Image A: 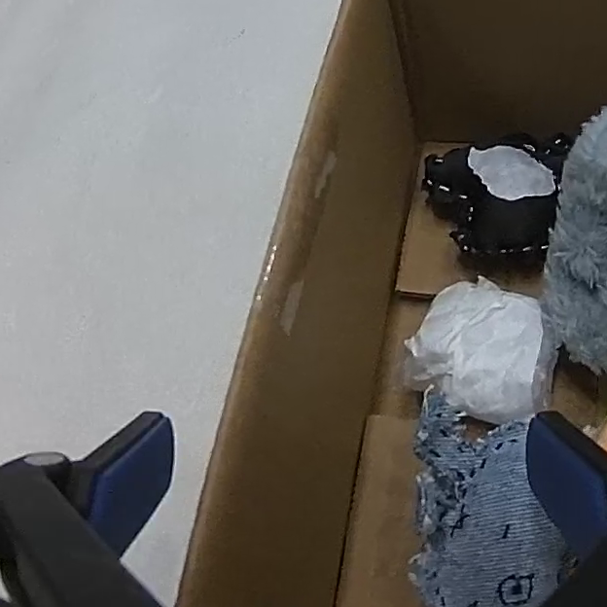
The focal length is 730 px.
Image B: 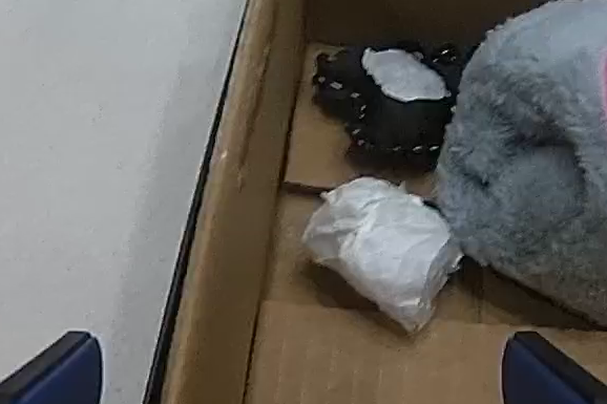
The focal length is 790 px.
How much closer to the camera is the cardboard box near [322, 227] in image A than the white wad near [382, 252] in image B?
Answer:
1.5 in
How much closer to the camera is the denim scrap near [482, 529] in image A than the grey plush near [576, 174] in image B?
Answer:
1.0 in
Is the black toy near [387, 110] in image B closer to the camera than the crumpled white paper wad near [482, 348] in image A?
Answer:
no
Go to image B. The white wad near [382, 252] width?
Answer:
1.6 in
